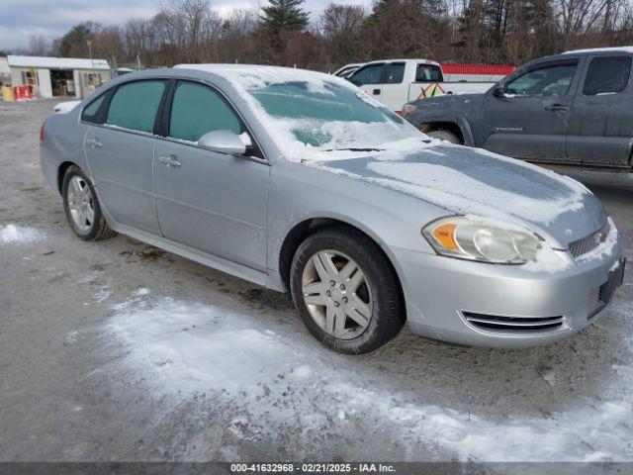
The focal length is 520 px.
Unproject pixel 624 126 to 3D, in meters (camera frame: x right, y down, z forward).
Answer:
(3.49, -1.26, 5.85)

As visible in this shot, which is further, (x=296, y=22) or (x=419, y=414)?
(x=296, y=22)

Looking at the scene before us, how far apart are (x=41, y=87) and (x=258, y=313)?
59753 mm

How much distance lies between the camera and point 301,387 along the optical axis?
248 cm

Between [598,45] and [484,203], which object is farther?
[598,45]

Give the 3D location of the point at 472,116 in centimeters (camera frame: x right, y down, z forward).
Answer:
(212, -165, 703)

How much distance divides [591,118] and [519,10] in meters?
31.3

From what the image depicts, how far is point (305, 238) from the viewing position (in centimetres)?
284

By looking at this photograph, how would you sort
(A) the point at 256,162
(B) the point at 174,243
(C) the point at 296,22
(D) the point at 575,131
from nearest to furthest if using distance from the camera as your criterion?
(A) the point at 256,162, (B) the point at 174,243, (D) the point at 575,131, (C) the point at 296,22

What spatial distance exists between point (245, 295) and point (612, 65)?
17.3 feet

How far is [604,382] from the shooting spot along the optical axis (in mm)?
2553

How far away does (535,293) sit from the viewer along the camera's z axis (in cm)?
226

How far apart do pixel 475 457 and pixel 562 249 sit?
101 cm

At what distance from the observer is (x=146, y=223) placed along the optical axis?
3.82m

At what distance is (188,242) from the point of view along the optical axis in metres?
3.52

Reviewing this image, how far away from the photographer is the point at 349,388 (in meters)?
2.48

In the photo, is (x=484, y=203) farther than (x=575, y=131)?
No

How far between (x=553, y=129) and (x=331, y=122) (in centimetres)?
414

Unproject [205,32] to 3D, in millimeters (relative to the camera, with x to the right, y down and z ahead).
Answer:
(-12451, -22965, 57844)

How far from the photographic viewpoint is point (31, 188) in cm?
679

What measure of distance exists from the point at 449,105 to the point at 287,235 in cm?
515

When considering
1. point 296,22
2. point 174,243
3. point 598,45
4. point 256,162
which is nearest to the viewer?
point 256,162

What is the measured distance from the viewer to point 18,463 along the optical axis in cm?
200
